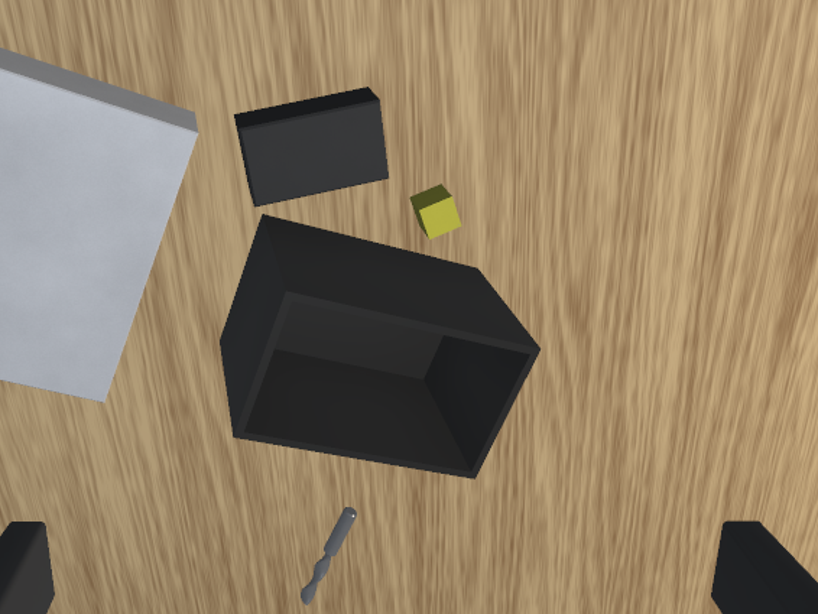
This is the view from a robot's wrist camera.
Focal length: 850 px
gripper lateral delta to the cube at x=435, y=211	right by 1.9 inches
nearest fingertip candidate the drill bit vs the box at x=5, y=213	the box
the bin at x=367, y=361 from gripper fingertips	13.7 inches
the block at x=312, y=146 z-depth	15.1 inches
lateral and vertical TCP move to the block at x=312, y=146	left by 0.5 inches; up by 0.3 inches
